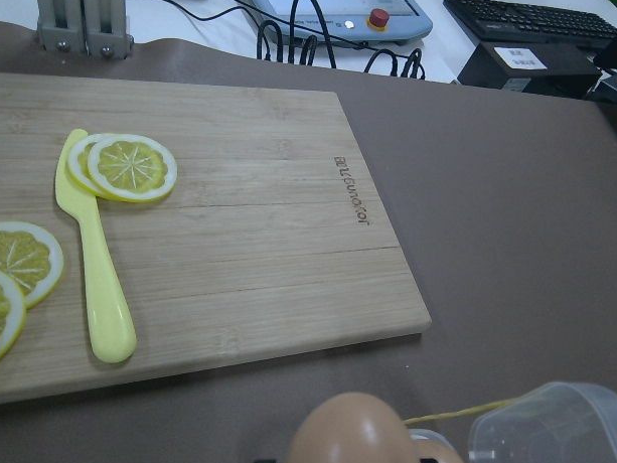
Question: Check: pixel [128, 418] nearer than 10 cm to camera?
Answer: no

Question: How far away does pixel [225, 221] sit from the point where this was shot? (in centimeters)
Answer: 32.5 cm

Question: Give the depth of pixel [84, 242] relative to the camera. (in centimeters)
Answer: 28.0 cm

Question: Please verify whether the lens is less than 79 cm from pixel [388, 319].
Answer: yes

